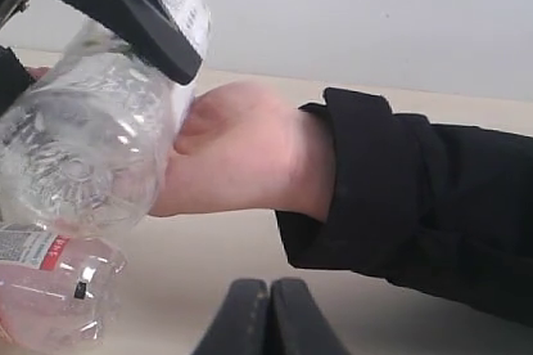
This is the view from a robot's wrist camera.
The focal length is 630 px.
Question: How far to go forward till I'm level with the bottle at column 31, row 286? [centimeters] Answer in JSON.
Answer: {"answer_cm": 14.8}

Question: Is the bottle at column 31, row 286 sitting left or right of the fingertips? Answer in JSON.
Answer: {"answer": "left"}

